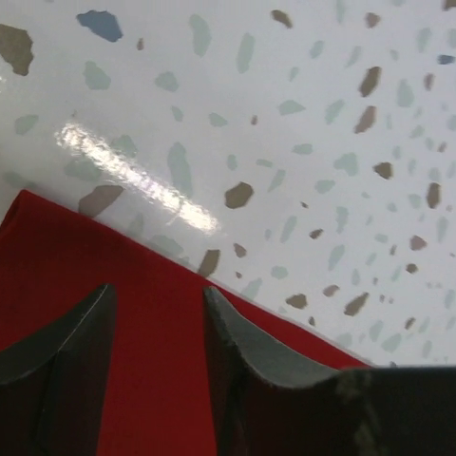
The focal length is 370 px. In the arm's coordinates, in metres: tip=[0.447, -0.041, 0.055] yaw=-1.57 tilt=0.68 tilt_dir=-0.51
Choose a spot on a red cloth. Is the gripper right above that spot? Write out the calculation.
Red cloth: at (48, 256)
Where the gripper would land: (128, 257)
Offset right in the image: about -0.038 m
Offset up in the image: about 0.007 m
Image right, in the arm's axes = (cos(yaw), sin(yaw)) = (cos(-1.57), sin(-1.57)) = (0.001, -1.000)
Image up, in the arm's axes = (-sin(yaw), cos(yaw)) = (1.000, 0.001)
Move = offset right * image right + offset up * image up = -0.038 * (0.001, -1.000) + 0.007 * (1.000, 0.001) = (0.007, 0.038) m
Goal = tip + move = (0.447, -0.041) + (0.007, 0.038) = (0.454, -0.003) m
Distance to move = sqrt(0.007^2 + 0.038^2) = 0.039 m
Lined up (within 0.02 m)? 0.039 >= 0.02, so no
